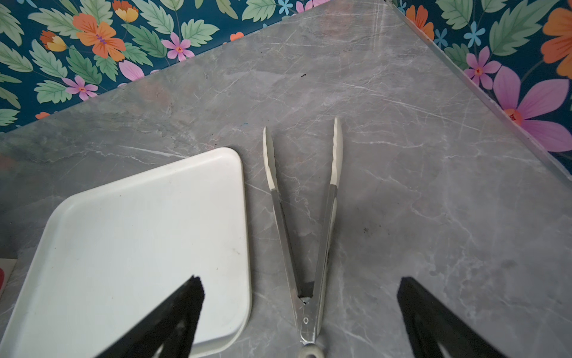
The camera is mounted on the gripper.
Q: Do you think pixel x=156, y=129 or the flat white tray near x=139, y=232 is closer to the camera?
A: The flat white tray near x=139, y=232.
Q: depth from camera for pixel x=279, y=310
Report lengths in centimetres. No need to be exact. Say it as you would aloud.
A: Twenty centimetres.
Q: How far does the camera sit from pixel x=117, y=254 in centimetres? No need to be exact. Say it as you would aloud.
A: Twenty-six centimetres.
